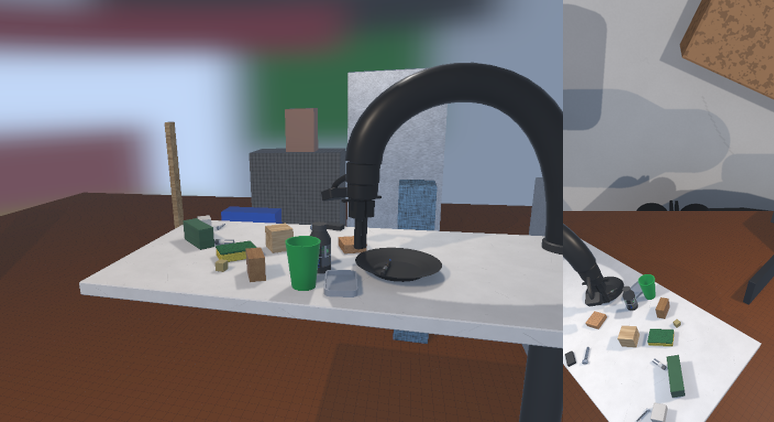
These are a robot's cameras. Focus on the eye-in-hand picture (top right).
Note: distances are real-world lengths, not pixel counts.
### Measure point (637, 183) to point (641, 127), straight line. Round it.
3 centimetres

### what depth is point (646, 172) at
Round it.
15 centimetres

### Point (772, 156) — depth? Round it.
15 centimetres

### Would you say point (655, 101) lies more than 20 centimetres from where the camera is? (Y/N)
N

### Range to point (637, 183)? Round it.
15 centimetres

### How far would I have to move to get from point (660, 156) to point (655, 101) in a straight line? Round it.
3 centimetres

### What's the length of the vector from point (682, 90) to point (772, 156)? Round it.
5 centimetres

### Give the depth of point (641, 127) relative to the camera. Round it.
14 centimetres

